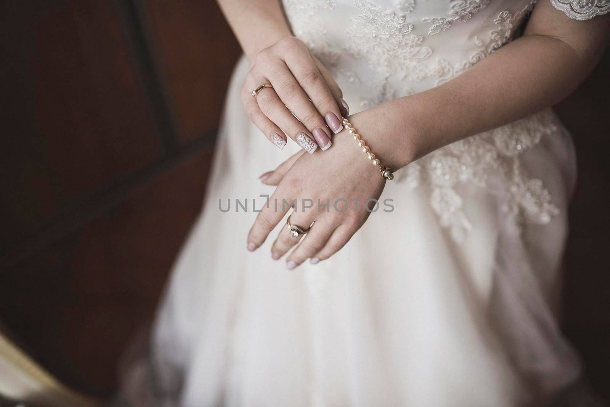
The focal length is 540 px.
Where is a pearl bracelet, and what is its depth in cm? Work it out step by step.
Pixel: (368, 151)
Opposite edges: (341, 117), (390, 179)
Size in the image = √((390 - 341)² + (179 - 117)²) = 79 px
Actual size ≈ 6.3 cm
Depth = focal length · actual size / size in the image = 540 · 6.3 / 79 = 43.1 cm
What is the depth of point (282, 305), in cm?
58.3
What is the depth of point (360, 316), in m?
0.547
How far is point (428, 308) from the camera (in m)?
0.545
